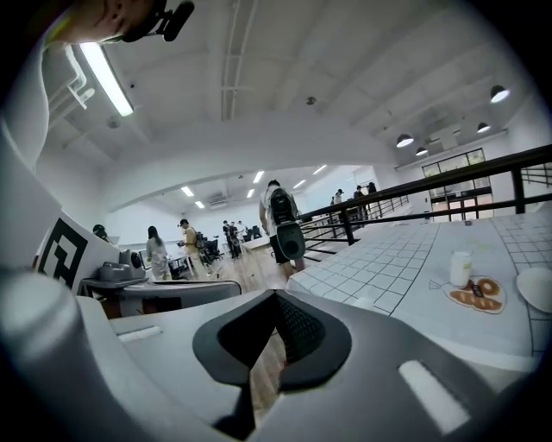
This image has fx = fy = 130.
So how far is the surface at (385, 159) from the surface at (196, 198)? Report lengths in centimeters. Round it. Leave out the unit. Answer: 704
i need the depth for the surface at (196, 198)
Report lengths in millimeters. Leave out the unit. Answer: 4163
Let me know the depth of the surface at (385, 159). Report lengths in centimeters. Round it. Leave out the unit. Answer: 370
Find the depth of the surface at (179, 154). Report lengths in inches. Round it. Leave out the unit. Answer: 77
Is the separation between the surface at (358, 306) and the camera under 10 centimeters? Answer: No.
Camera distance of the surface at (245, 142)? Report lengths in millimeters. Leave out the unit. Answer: 2355
